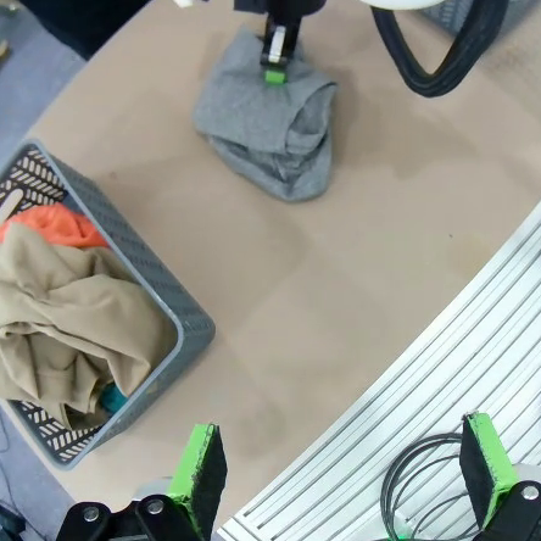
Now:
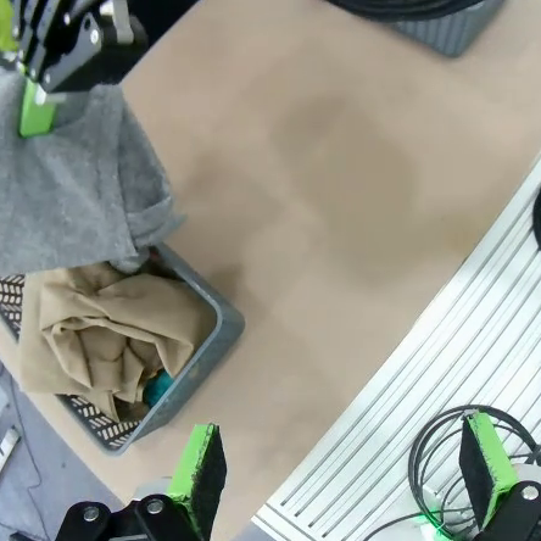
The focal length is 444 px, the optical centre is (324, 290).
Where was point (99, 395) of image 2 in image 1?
[48, 404]
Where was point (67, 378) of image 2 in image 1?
[14, 385]
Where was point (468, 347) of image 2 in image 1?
[459, 372]
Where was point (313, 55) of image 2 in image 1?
[322, 30]
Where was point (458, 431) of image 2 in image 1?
[438, 460]
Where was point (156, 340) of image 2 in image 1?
[108, 356]
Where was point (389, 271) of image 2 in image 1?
[383, 289]
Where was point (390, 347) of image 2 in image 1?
[375, 375]
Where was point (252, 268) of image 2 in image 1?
[229, 270]
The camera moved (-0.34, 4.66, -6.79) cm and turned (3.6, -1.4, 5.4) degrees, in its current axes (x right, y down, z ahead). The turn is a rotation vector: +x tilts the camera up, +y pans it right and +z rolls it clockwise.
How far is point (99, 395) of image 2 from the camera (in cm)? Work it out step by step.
In image 1: (48, 404)
Lens distortion: too large to triangulate
Depth by eye ≈ 45.2 cm
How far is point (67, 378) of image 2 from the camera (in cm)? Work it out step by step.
In image 1: (14, 385)
Lens distortion: too large to triangulate
Depth by eye ≈ 42.2 cm
